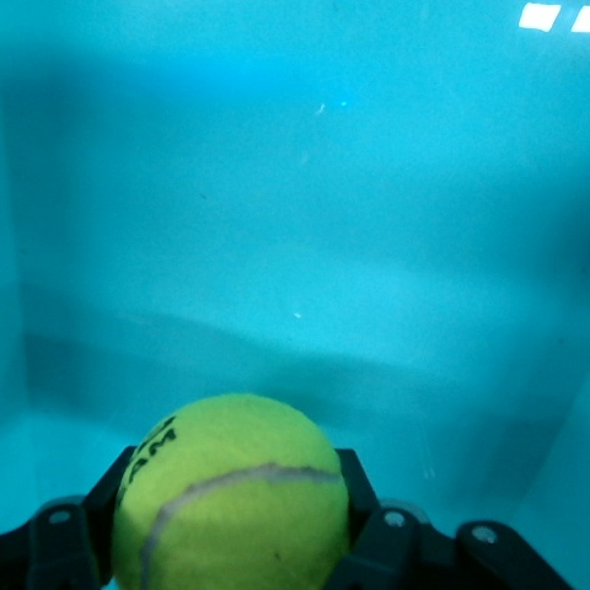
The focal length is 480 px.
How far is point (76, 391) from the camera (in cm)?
22.3
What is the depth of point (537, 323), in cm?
17.8
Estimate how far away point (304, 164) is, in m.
0.166
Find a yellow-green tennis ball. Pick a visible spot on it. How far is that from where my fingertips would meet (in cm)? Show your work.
Where the fingertips would meet: at (243, 470), depth: about 16.4 cm
Yellow-green tennis ball: at (231, 503), depth: about 10.8 cm
Ahead = object depth - fingertip depth = 10.8 - 16.4 = -5.6 cm
Right of the fingertips: about 0.1 cm
Down from the fingertips: about -1.3 cm
Straight-line distance = sqrt(ahead^2 + right^2 + down^2) = sqrt((-5.6)^2 + 0.1^2 + (-1.3)^2) = 5.7 cm
